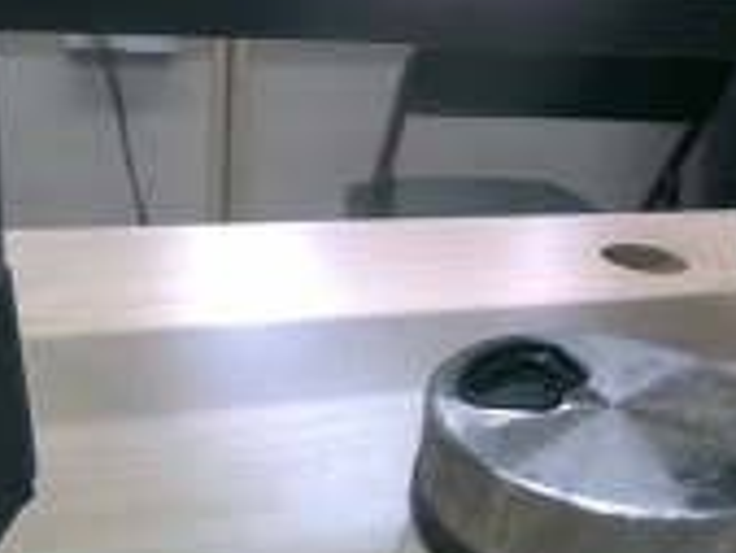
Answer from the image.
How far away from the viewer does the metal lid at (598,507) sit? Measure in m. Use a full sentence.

The distance between the lens and the metal lid at (598,507) is 0.124 metres.

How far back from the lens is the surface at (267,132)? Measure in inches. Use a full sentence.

The z-distance from the camera to the surface at (267,132) is 66.2 inches.

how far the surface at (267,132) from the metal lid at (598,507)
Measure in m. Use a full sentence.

The metal lid at (598,507) lies at a distance from the surface at (267,132) of about 1.597 metres.

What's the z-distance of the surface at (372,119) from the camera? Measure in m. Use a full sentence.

In camera coordinates, the surface at (372,119) has a depth of 1.742 metres.

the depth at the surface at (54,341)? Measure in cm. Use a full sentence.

From the lens, the surface at (54,341) is about 42.9 centimetres away.

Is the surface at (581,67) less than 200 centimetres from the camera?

Yes.

